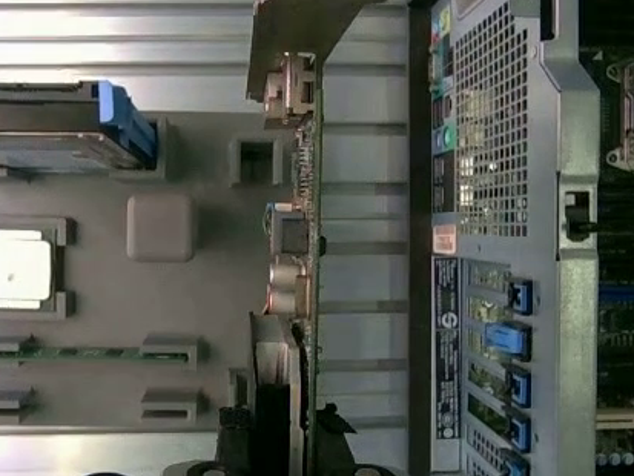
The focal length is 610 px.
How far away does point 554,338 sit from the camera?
25.5cm

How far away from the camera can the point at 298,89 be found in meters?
0.137

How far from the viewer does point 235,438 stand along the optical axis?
12.6 centimetres

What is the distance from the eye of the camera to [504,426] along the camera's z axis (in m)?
0.328

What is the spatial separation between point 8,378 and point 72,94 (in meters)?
0.230

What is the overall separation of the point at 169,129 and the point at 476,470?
0.282 meters

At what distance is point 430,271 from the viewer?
402mm

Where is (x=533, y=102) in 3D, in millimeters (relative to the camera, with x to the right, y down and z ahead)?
(92, -58, 270)

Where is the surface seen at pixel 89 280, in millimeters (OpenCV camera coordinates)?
(-149, 28, 383)

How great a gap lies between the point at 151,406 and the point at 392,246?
0.620 feet

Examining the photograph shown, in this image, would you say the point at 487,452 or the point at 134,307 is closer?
the point at 487,452

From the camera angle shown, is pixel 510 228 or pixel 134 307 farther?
pixel 134 307

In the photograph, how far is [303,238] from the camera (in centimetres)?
14.5

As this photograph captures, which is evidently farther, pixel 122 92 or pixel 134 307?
pixel 134 307

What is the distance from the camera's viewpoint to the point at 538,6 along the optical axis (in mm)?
264

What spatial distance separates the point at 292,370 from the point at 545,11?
0.208 metres

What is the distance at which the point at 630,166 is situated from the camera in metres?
0.414

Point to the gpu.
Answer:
[304, 198]
